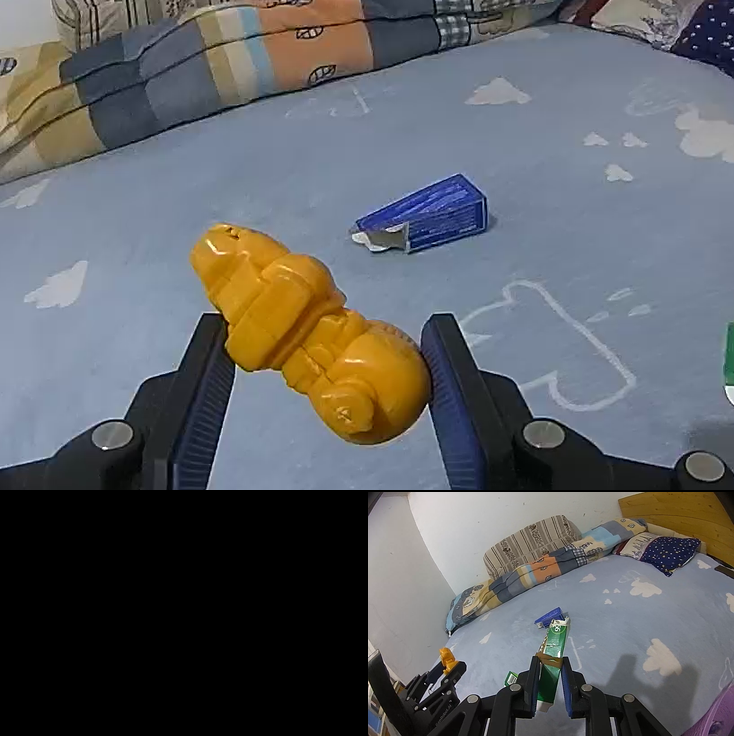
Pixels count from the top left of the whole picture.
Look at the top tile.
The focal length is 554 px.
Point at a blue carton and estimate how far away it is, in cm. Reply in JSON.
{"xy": [429, 213], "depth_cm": 42.8}
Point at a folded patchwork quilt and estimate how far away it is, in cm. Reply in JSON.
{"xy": [242, 54], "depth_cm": 83.7}
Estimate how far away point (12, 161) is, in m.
0.804
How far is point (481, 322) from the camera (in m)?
0.359
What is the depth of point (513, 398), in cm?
8.6
